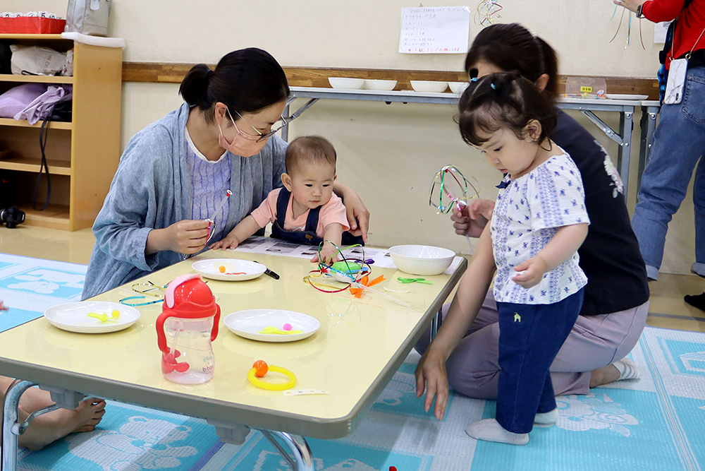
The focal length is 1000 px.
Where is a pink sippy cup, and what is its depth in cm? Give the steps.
Location: (187, 331)
Edge pixels: (186, 383), (189, 275)
Size in the image = √((189 − 186)² + (383 − 275)²) = 108 px
Actual size ≈ 16.2 cm
Distance = focal length × actual size / size in the image = 1000 × 16.2 / 108 = 150.0 cm
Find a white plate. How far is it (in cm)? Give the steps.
Location: (272, 320)
Edge pixels: (223, 320), (320, 326)
Size in the image = √((320 − 223)² + (326 − 320)²) = 97 px
Actual size ≈ 16.6 cm
Distance = focal length × actual size / size in the image = 1000 × 16.6 / 97 = 171.1 cm
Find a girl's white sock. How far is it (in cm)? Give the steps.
Location: (495, 433)
Edge pixels: (467, 426), (528, 440)
Size in the image = √((528 − 467)² + (440 − 426)²) = 63 px
Actual size ≈ 12.9 cm
Distance = focal length × actual size / size in the image = 1000 × 12.9 / 63 = 204.8 cm
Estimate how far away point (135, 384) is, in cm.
146.5
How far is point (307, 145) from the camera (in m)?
2.455
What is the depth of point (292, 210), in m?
2.472
